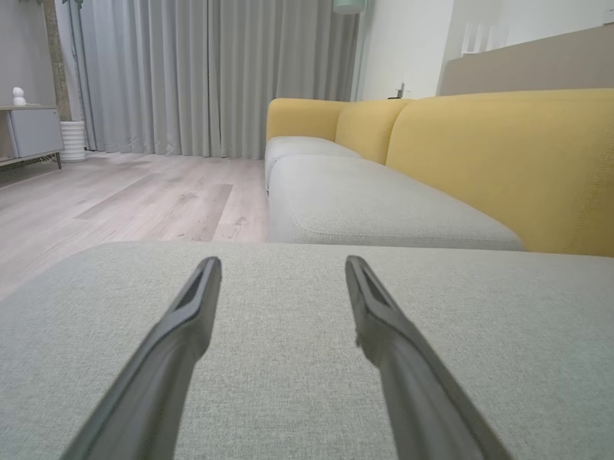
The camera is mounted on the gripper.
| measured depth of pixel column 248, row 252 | 0.44 m |
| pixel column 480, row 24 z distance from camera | 1.72 m |
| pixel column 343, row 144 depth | 2.50 m |
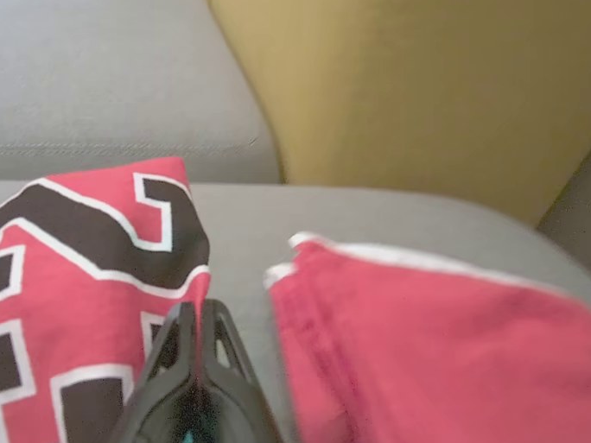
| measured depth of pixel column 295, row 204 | 0.34 m |
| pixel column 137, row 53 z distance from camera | 0.60 m |
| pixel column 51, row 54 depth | 0.54 m |
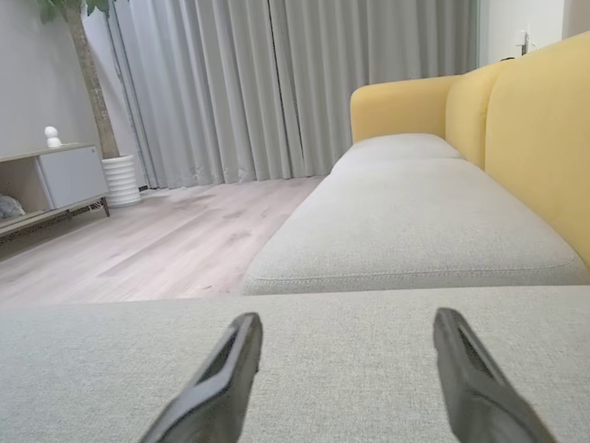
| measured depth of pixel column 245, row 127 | 3.95 m |
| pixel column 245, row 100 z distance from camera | 3.89 m |
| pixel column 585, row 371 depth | 0.27 m |
